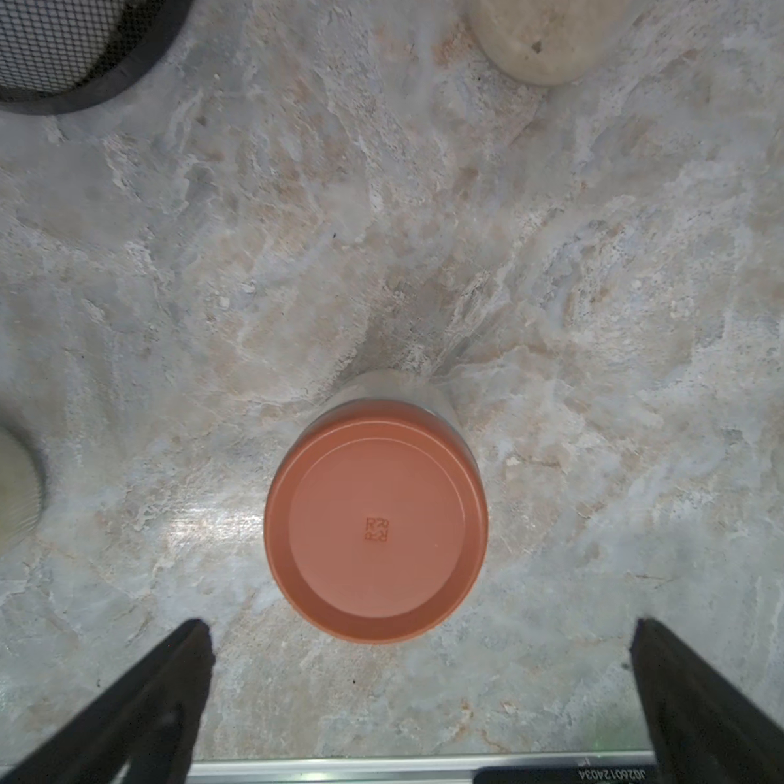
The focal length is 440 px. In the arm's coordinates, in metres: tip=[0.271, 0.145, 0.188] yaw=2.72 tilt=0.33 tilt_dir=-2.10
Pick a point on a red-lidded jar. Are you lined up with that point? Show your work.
Red-lidded jar: at (374, 519)
Going straight down, the gripper lands at: (425, 527)
Gap right in the image ≈ -0.017 m
Gap up in the image ≈ 0.003 m
Image right, in the arm's axes = (cos(yaw), sin(yaw)) = (cos(2.72), sin(2.72)) = (-0.912, 0.409)
Image up, in the arm's axes = (-sin(yaw), cos(yaw)) = (-0.409, -0.912)
Move = gap right · image right + gap up · image up = -0.017 · (-0.912, 0.409) + 0.003 · (-0.409, -0.912) = (0.014, -0.010) m
Goal = tip + move = (0.271, 0.145) + (0.014, -0.010) = (0.285, 0.135) m
Distance to move = √(0.014² + (-0.010)²) = 0.017 m
Lined up (within 0.02 m)? 0.017 < 0.02, so yes
